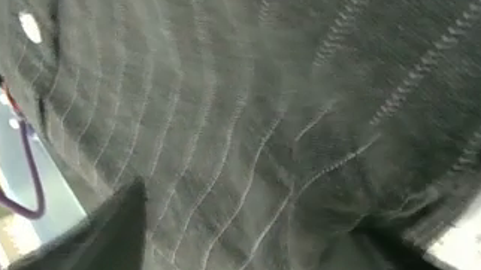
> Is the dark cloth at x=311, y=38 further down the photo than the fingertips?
No.
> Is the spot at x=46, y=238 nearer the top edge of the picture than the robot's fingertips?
No.
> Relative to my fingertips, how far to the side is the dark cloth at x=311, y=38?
Something like 0.014 metres to the right.
